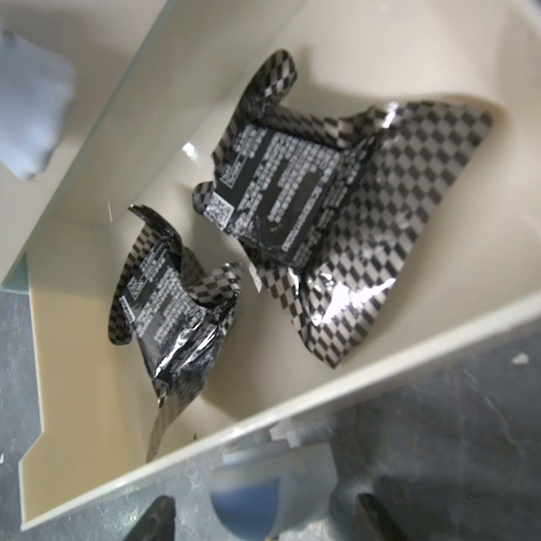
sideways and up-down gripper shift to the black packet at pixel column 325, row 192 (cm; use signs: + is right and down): (2, -7)
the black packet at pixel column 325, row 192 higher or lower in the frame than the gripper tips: higher
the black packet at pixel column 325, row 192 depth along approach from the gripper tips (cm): 4
